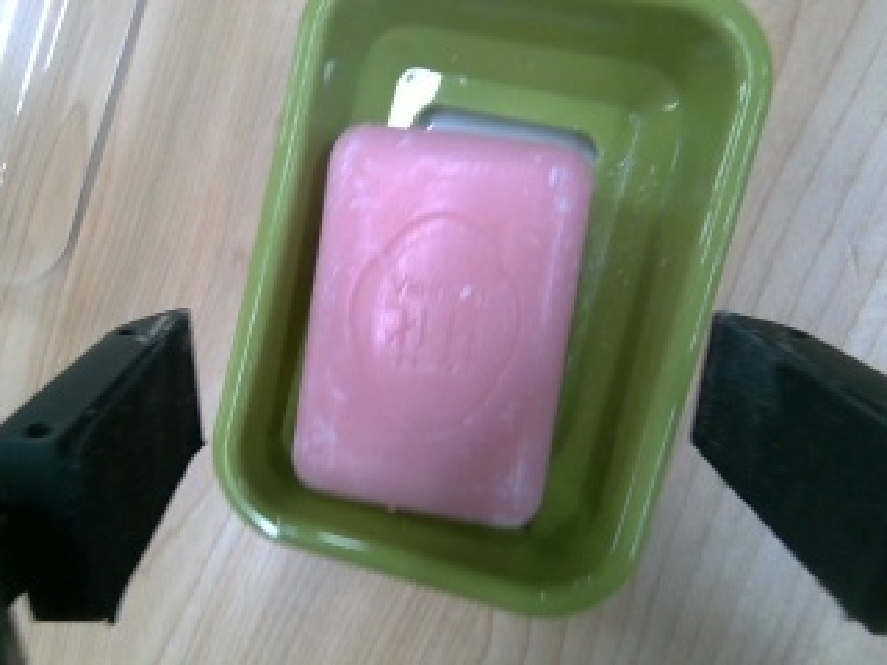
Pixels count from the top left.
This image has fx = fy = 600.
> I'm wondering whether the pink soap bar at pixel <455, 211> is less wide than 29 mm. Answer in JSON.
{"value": false}
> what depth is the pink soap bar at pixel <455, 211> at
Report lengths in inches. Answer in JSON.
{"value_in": 4.4}
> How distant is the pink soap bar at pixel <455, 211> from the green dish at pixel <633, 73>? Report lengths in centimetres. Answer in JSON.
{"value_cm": 5.1}
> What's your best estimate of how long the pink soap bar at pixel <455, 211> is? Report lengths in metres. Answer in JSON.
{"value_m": 0.073}
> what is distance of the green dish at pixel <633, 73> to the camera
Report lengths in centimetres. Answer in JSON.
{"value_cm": 12.4}
